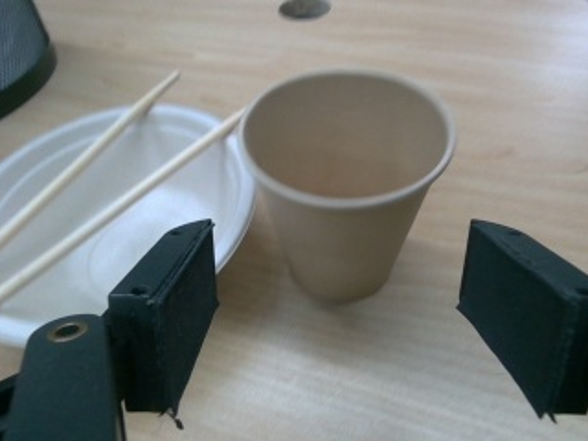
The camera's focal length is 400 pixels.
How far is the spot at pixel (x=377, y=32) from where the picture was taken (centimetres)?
34.5 cm
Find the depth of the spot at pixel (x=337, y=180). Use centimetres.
20.4 cm
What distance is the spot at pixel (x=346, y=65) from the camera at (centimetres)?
31.7 cm
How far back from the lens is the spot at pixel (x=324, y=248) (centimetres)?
14.8 cm
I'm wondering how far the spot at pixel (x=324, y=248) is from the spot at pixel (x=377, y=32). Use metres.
0.271 m
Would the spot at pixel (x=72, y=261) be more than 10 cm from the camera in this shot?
yes
